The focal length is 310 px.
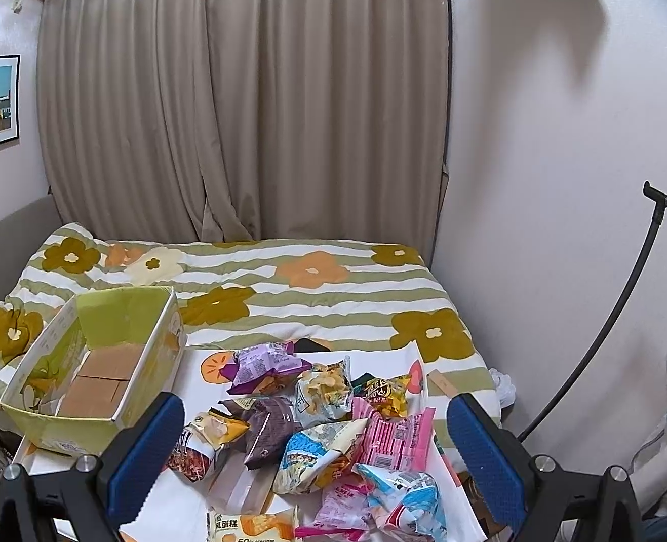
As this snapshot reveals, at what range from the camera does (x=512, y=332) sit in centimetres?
94.4

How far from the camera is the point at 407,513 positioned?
21.8 centimetres

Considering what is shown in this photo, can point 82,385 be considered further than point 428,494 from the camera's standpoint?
Yes

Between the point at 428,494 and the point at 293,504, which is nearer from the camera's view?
the point at 428,494

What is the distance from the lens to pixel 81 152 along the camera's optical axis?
1212 millimetres

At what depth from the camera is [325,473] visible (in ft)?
1.028

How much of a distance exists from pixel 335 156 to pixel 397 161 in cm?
32.3

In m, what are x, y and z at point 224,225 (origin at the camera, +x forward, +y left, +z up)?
(1.552, 0.566, 0.247)

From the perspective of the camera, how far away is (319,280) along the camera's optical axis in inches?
48.44

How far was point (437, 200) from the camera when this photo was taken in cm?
157.7

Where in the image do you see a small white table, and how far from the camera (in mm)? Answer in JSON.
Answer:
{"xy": [182, 525], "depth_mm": 250}

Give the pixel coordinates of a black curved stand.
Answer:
(617,307)

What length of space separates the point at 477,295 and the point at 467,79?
992mm

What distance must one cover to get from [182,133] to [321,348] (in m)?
1.225

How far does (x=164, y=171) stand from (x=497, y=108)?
61.82 inches

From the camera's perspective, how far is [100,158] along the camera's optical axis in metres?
1.291

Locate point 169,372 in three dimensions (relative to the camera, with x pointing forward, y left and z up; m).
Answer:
(0.450, 0.276, -0.166)

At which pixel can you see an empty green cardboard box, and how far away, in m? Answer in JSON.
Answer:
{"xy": [60, 431], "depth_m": 0.249}

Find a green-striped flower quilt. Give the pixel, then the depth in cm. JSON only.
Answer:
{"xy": [313, 287], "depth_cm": 118.5}

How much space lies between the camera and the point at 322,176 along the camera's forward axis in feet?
4.974

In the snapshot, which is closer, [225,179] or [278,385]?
[278,385]
